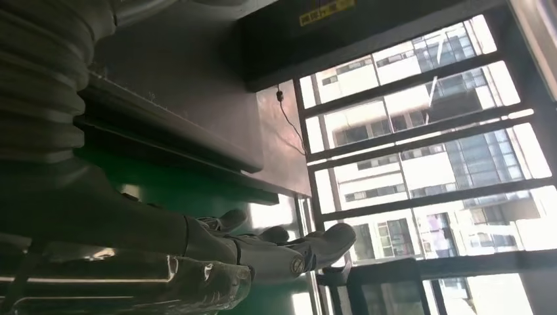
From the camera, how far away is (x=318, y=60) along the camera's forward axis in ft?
1.457

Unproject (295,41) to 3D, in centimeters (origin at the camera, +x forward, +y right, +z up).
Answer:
(45.5, 3.0, 19.3)

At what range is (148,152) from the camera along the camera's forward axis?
1.014ft

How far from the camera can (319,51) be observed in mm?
440

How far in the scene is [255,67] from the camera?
1.564 ft

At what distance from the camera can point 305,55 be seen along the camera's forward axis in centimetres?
44.7

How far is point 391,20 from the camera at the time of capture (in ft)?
1.320

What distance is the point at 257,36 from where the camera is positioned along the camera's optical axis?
1.580 ft

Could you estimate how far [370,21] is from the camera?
1.356ft

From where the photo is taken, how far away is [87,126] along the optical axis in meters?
0.241
